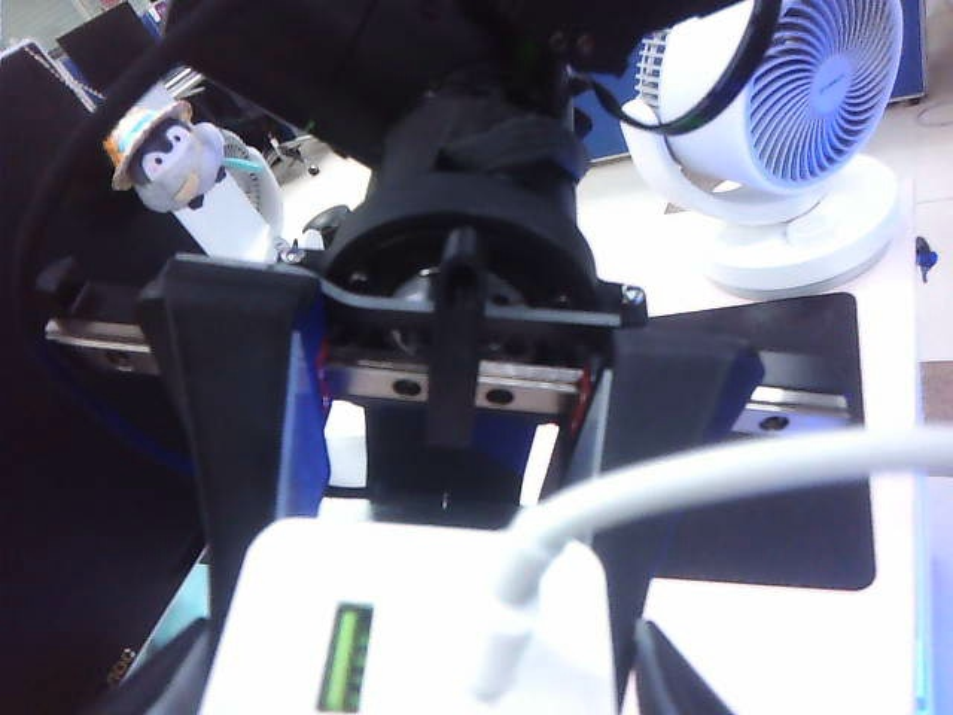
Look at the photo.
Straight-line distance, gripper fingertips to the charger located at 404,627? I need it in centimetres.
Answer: 2.1 cm
